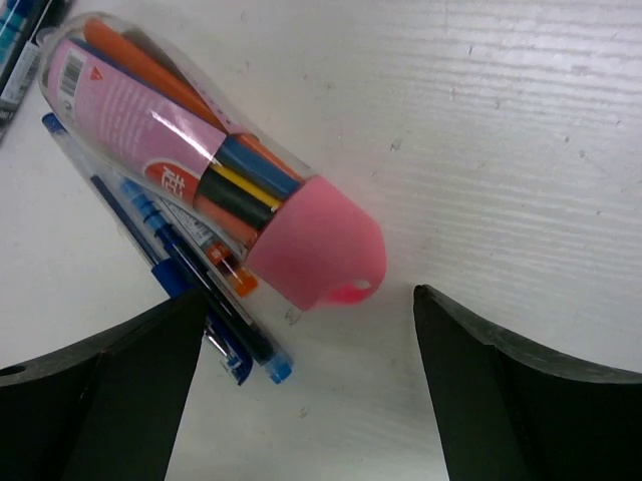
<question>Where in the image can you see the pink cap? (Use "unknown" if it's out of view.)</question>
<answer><316, 256></answer>
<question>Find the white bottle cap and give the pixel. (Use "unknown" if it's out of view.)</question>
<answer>unknown</answer>
